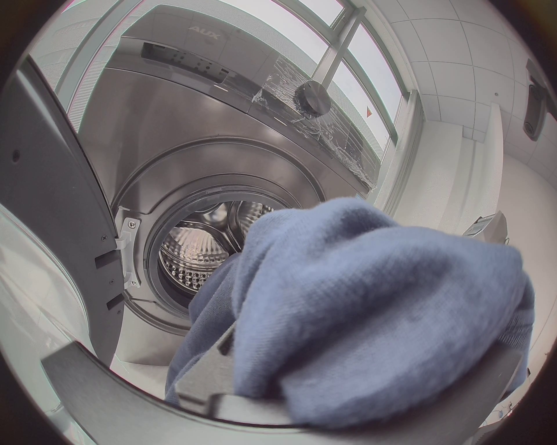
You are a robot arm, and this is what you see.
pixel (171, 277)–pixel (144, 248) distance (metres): 0.146
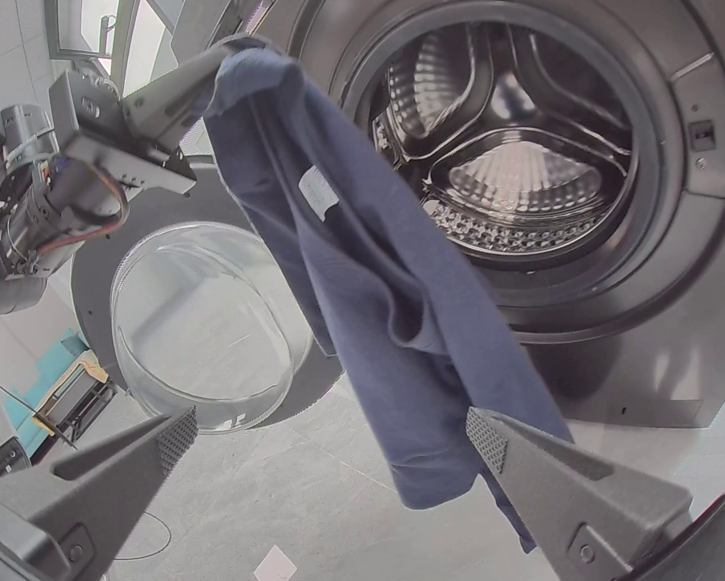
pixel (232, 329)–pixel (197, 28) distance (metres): 0.394
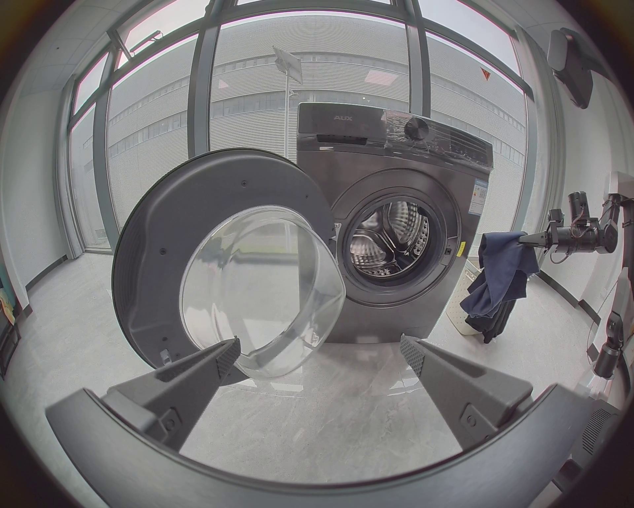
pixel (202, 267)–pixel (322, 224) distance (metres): 0.248
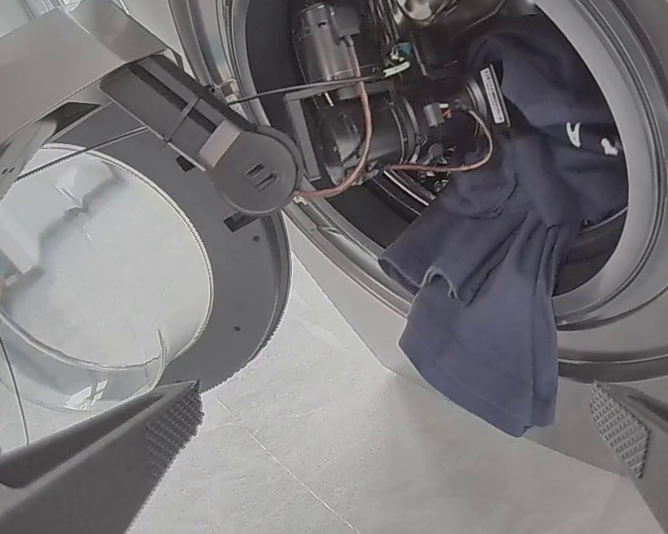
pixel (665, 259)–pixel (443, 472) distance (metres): 0.482
